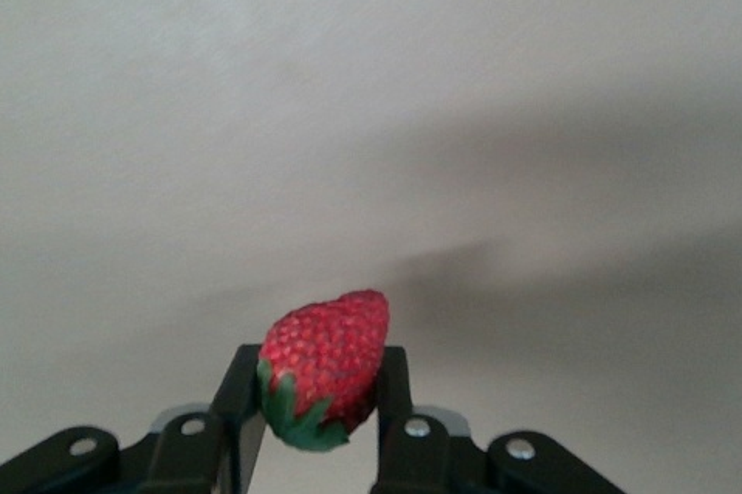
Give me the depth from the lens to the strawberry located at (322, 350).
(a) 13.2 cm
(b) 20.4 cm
a

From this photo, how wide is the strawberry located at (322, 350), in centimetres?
2.7 cm

